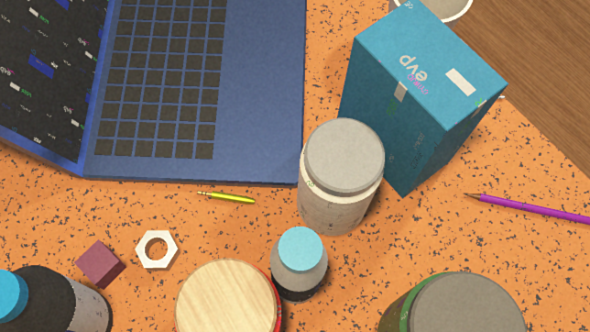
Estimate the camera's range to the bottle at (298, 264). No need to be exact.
15 in.
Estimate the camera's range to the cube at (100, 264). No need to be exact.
19 in.
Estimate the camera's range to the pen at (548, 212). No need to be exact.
20 in.
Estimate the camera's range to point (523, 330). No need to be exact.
14 in.
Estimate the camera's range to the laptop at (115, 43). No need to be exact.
22 in.
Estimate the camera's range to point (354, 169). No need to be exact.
16 in.
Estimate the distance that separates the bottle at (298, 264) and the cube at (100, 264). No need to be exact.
7 in.
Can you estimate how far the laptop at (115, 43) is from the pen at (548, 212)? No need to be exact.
17 in.
